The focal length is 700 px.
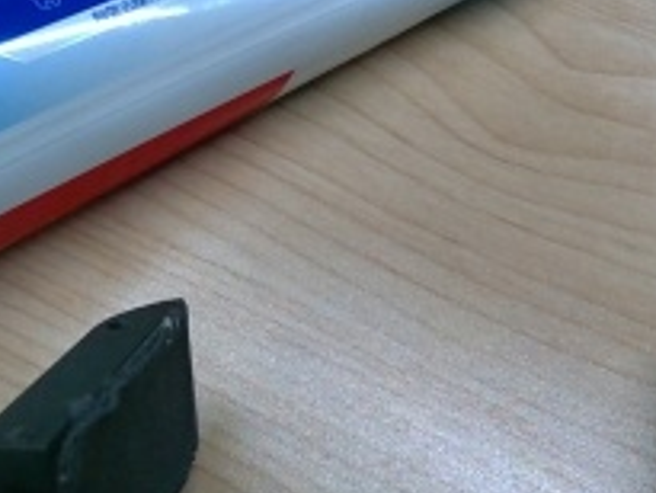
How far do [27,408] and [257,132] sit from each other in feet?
0.271

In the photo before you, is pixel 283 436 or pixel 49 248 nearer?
pixel 283 436

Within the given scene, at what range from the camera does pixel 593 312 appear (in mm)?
111

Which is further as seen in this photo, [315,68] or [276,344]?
[315,68]

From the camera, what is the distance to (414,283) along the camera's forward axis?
11.7 centimetres

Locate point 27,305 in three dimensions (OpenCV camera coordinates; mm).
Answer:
(-50, 10, 121)

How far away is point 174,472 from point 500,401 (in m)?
0.049

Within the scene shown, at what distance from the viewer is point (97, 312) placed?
120 mm

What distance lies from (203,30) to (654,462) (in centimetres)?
9.9

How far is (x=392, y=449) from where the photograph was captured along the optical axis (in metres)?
0.102

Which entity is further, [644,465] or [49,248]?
[49,248]

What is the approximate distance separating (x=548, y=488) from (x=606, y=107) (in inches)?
3.02

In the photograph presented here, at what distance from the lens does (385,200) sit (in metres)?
0.127

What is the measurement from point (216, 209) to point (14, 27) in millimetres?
41

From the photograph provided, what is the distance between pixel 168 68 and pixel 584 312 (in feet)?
0.258

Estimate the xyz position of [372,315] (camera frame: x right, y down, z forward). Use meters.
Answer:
(0.008, 0.011, 0.114)

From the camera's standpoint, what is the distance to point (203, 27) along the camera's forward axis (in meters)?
0.120

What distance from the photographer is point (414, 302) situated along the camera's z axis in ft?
0.377

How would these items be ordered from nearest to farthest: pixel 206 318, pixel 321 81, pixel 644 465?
pixel 644 465, pixel 206 318, pixel 321 81

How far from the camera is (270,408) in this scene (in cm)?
10.7

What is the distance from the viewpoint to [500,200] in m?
0.124

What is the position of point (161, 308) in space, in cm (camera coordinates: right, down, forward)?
(-2.0, 0.8, 8.9)

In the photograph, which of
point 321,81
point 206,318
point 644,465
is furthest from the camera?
point 321,81
